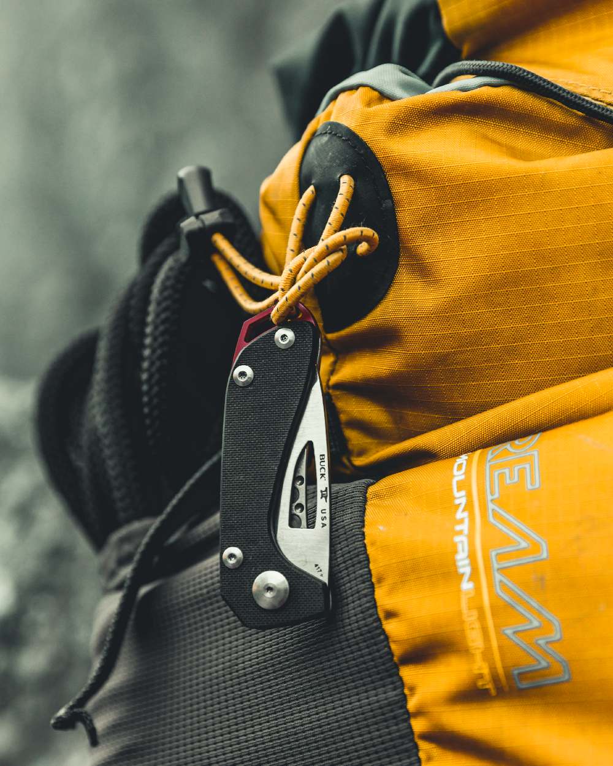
Measure longest side of the black rubber reinforcement patch seen at (362, 211).

4.5 cm

How long is the folding knife seen at (275, 477) physically?

7.0 cm

gripper aperture needed for the folding knife seen at (275, 477)?

2.3 cm

Any idea how wide the black drawstring cord seen at (129, 599) is?

0.3 cm

teleop here, will the black cord lock seen at (201, 209) fit between the pads at 3 cm open?

yes

